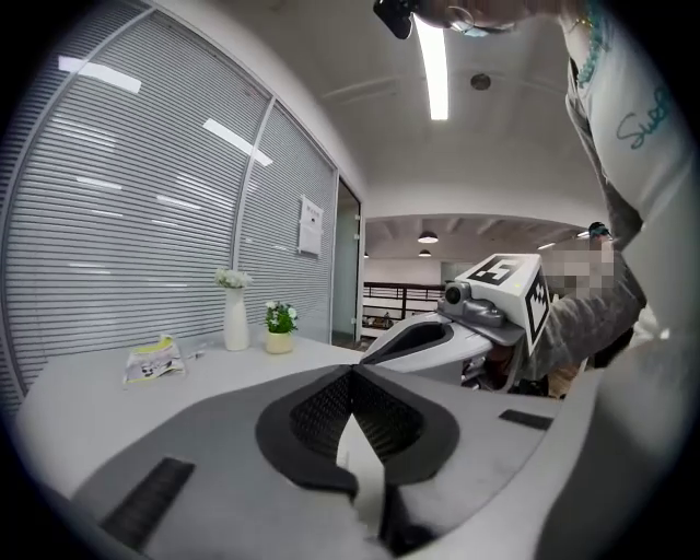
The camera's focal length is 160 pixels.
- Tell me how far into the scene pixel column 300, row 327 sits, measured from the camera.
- 1.39 m
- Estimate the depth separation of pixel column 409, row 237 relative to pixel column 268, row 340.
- 3.96 m
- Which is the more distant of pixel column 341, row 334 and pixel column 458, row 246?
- pixel column 458, row 246
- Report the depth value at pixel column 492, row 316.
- 0.11 m
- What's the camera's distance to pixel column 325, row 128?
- 1.52 m
